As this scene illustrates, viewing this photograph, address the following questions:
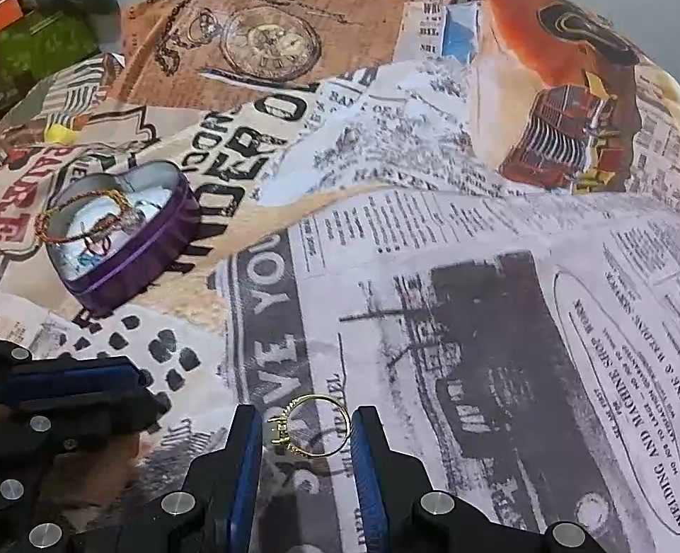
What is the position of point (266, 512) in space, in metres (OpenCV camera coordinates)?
(-0.021, 0.071, 0.117)

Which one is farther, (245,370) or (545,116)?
(545,116)

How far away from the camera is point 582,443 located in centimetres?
14.1

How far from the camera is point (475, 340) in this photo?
0.173 meters

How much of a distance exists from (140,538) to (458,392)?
0.417ft

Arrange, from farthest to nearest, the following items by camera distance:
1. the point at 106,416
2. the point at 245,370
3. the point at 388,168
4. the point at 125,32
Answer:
the point at 125,32 → the point at 388,168 → the point at 245,370 → the point at 106,416

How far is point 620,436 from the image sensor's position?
0.459ft

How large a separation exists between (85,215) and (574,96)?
1.551 feet

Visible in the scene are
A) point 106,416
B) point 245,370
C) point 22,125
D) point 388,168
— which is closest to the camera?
point 106,416

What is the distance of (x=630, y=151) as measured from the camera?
333mm

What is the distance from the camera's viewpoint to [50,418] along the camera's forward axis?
0.113m

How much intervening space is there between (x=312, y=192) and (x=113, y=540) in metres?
0.213

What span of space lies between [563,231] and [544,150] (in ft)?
0.484

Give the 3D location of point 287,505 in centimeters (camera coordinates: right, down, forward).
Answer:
(-1.5, 7.0, 12.0)

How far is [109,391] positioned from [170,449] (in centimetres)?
3.1

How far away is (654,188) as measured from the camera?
29.3 centimetres

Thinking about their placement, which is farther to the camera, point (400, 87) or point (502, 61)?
point (502, 61)

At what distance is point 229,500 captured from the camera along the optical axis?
75 mm

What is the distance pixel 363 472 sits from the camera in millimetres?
94

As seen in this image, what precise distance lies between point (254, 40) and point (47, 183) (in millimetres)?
323

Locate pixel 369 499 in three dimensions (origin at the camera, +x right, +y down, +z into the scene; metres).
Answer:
(0.007, 0.048, 0.086)

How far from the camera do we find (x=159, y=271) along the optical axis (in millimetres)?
239
